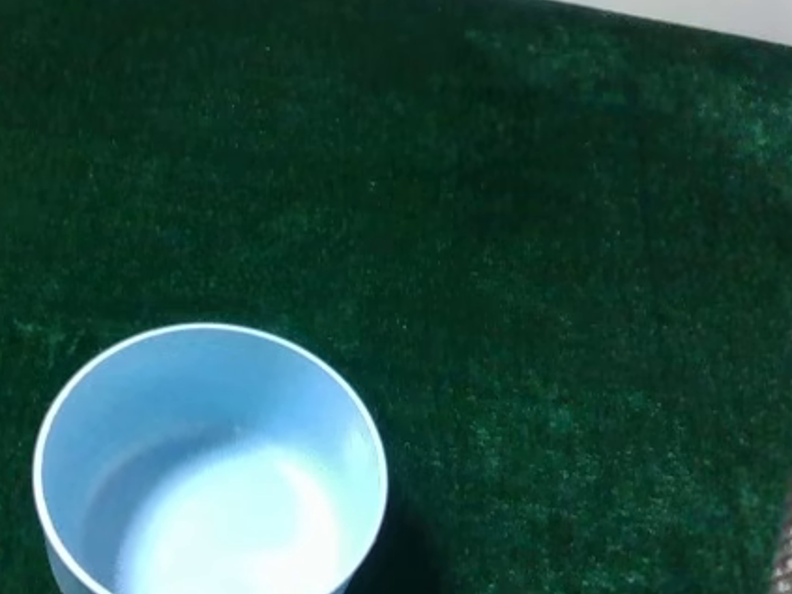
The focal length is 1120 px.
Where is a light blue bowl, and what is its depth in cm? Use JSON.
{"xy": [212, 493], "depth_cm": 42.2}
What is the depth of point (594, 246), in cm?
54.5
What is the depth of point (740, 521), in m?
0.45
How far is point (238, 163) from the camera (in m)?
0.55
